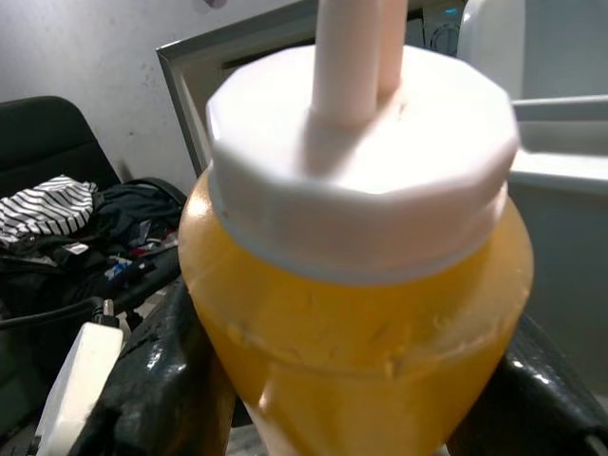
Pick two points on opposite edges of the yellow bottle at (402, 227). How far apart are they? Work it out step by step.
Actual span ≈ 6.0 cm
Edges: (180, 227), (523, 227)
Span in pixels = 523 - 180 = 343 px
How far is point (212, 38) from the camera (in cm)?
52.8
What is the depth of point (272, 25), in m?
0.49
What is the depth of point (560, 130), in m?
0.23
